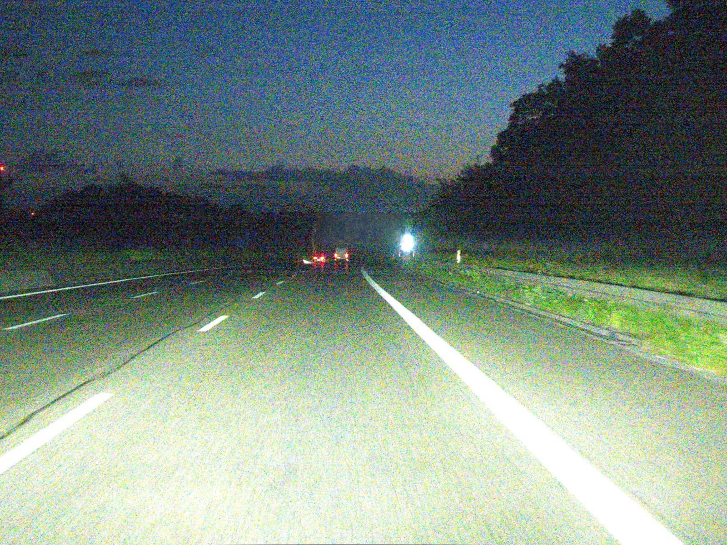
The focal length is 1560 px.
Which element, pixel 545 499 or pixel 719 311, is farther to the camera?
pixel 719 311

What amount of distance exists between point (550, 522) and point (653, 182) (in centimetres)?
3192

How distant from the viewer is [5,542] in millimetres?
8089

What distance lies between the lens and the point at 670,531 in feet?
27.9

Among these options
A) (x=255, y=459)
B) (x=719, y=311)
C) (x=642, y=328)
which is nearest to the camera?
(x=255, y=459)

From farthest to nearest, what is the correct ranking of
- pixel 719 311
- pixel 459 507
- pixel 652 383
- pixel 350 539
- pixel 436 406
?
pixel 719 311
pixel 652 383
pixel 436 406
pixel 459 507
pixel 350 539

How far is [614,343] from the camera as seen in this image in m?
24.0

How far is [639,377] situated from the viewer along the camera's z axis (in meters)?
18.0

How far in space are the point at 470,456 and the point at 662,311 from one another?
14484mm

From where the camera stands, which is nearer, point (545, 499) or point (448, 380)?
point (545, 499)

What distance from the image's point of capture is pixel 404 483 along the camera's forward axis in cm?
1010

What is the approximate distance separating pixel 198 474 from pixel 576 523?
9.63ft

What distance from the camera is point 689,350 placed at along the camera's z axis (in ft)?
68.1

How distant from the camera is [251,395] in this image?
15.8 metres

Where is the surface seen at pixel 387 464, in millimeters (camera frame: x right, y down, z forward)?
(173, 1353, 11030)

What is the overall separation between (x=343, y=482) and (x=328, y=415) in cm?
382

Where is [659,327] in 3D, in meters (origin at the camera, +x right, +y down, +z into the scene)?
(4.55, 0.84, 24.06)

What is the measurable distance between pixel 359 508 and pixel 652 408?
20.9 ft

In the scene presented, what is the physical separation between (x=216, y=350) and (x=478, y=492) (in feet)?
42.4

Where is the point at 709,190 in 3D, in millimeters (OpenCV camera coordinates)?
(7555, -1779, 34117)

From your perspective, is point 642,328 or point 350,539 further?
point 642,328

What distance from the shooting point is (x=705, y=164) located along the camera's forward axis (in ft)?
113

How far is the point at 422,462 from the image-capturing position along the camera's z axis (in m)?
11.1
